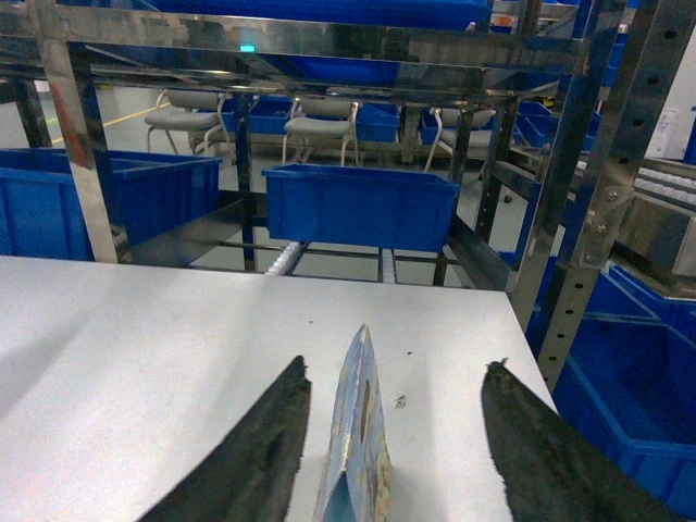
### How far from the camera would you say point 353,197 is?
approx. 104.2 cm

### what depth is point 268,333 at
approx. 54.7 cm

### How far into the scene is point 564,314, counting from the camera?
approx. 70.0 cm

